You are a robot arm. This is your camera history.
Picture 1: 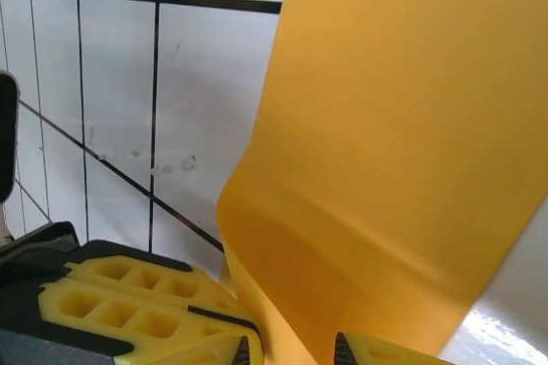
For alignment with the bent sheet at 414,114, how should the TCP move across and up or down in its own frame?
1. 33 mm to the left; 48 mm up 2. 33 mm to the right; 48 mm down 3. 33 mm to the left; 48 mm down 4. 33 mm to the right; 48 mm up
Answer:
4
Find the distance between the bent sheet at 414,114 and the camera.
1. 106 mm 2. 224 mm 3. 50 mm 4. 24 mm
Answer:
1
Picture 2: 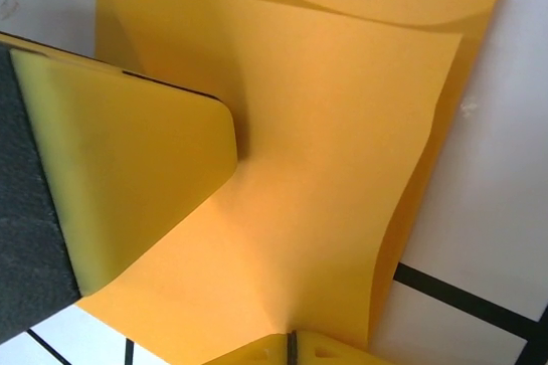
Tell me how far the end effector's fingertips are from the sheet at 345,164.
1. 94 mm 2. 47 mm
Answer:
2
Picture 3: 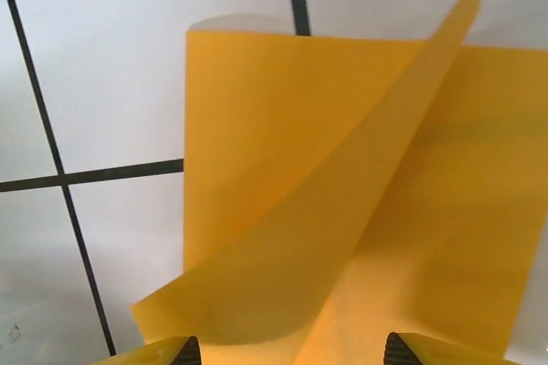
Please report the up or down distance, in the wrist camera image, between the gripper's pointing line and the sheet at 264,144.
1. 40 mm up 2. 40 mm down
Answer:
1
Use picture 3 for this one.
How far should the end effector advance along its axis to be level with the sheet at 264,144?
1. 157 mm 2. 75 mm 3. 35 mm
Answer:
3
